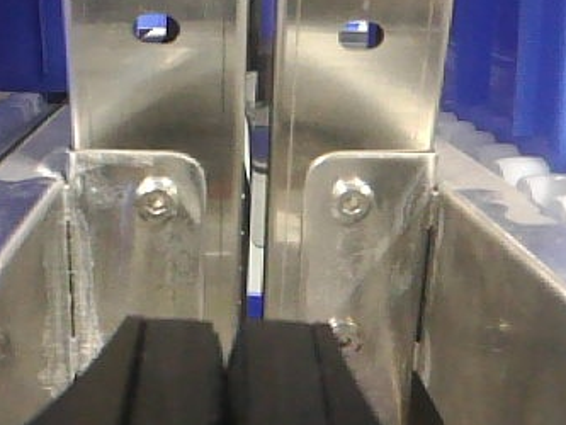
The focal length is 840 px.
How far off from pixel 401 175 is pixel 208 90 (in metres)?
0.06

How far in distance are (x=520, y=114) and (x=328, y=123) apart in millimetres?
221

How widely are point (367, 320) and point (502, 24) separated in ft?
0.93

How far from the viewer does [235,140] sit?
9.42 inches

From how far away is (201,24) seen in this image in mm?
216

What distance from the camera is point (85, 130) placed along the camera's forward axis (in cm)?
23.7

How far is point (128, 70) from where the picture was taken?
221mm

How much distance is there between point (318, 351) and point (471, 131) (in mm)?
327

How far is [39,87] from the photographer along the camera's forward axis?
23.13 inches

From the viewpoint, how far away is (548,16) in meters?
0.41

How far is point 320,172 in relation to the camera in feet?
0.79

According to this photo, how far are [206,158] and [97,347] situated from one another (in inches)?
3.55

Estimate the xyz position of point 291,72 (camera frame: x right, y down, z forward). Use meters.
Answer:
(0.002, -0.038, 0.229)

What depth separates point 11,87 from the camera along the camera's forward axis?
0.46 m

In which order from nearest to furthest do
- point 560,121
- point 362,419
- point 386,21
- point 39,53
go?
point 362,419 → point 386,21 → point 560,121 → point 39,53

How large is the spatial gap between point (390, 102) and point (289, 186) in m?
0.04

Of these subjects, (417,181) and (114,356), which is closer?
(114,356)

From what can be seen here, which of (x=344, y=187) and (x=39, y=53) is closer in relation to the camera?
(x=344, y=187)

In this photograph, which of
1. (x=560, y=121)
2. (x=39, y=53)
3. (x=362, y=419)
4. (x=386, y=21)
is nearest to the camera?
(x=362, y=419)

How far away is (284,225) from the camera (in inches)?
9.74

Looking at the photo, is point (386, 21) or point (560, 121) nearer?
point (386, 21)

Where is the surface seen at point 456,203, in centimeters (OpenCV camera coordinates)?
(5.3, -0.3, 26.3)

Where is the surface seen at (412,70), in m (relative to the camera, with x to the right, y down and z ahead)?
(0.037, -0.041, 0.247)
